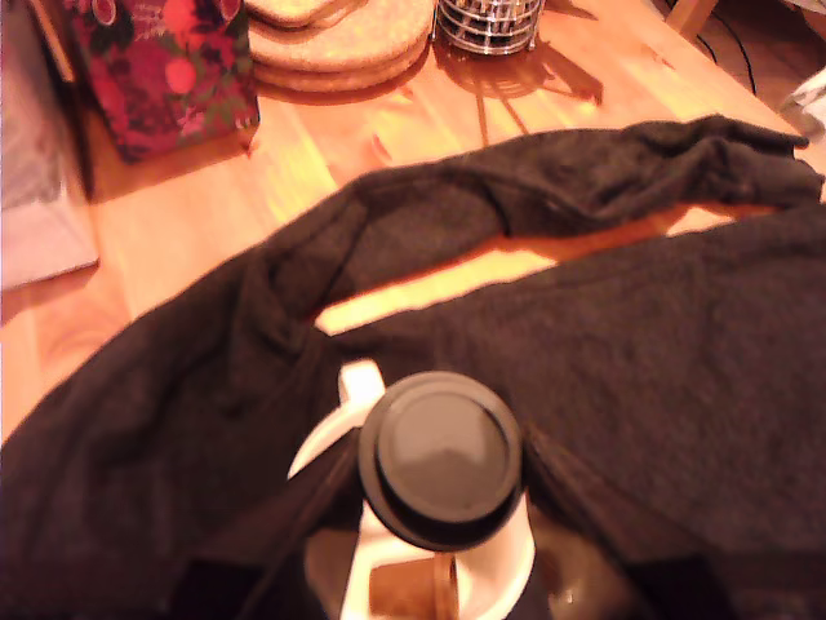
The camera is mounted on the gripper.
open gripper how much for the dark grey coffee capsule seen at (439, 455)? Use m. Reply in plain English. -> Side to side, the width of the dark grey coffee capsule seen at (439, 455) is about 0.031 m.
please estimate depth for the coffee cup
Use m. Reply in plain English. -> The depth at the coffee cup is 0.221 m.
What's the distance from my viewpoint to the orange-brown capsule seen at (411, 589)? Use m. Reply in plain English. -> The orange-brown capsule seen at (411, 589) has a depth from the camera of 0.224 m.
